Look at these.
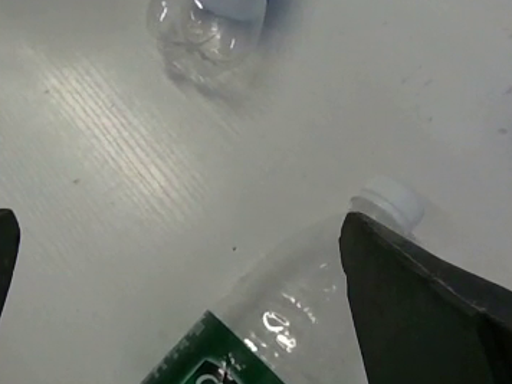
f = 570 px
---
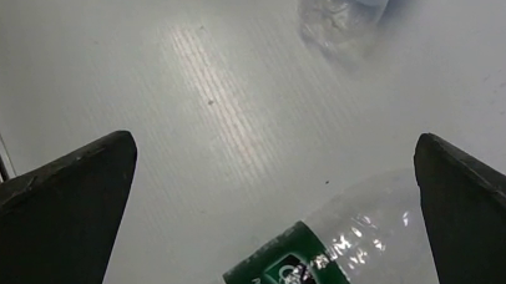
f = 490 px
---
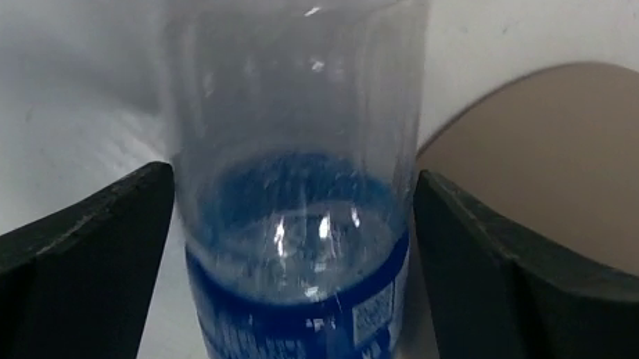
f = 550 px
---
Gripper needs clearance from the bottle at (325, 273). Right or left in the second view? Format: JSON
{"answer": "left"}

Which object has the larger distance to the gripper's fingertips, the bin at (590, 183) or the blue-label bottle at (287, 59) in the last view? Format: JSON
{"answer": "bin"}

